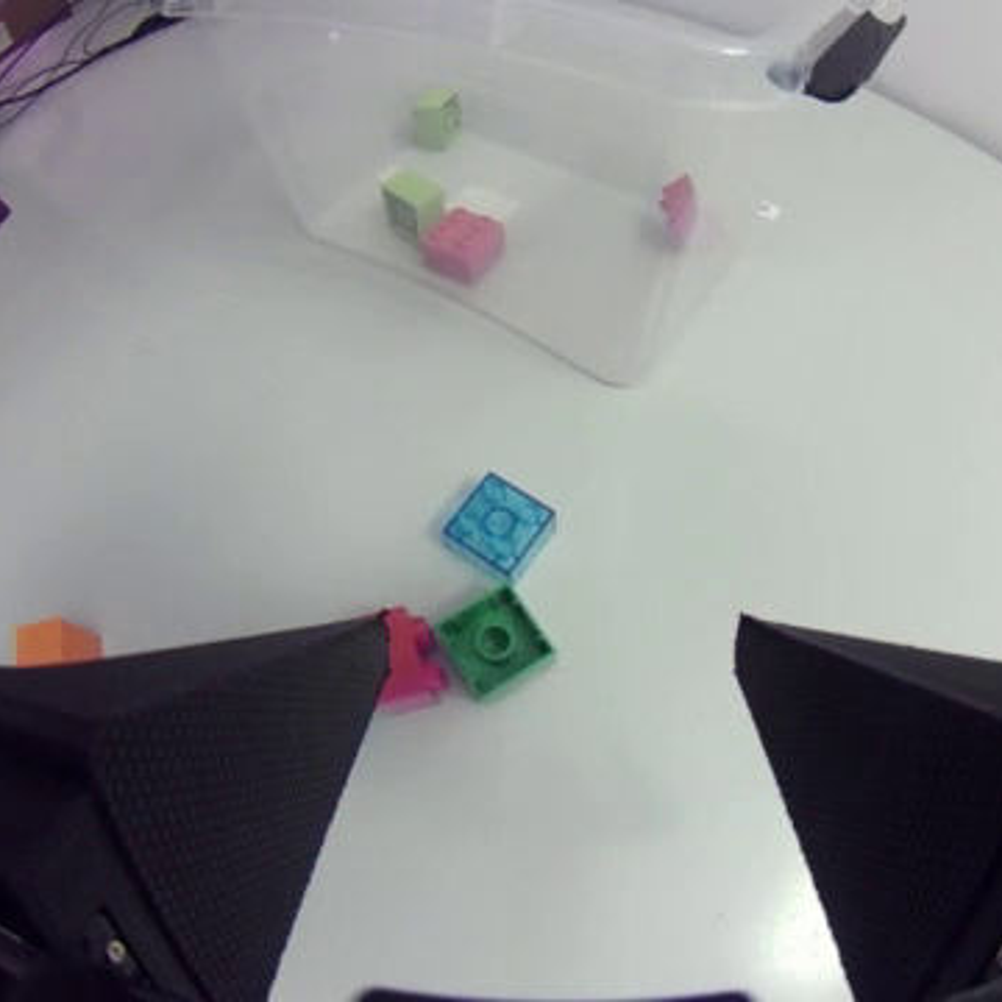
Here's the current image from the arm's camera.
If a robot that mixes up left and right were told to grab the one on the right in this view, which of the orange brick at column 54, row 641 or the green brick at column 499, row 649 would it grab?
Answer:
the orange brick
A vertical line sweeps across the photo from left to right. Which does it reach last, the orange brick at column 54, row 641 or the green brick at column 499, row 649?
Answer:
the green brick
